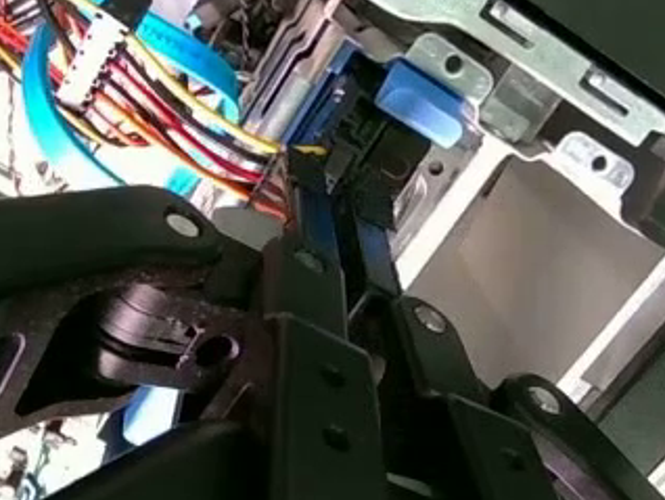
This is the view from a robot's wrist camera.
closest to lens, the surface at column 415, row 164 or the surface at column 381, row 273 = the surface at column 381, row 273
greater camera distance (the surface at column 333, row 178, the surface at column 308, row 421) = the surface at column 333, row 178
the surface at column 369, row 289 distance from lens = 13 centimeters
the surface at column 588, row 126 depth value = 16 centimeters
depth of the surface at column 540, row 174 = 28 centimeters
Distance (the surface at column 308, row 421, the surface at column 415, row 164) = 9 centimeters
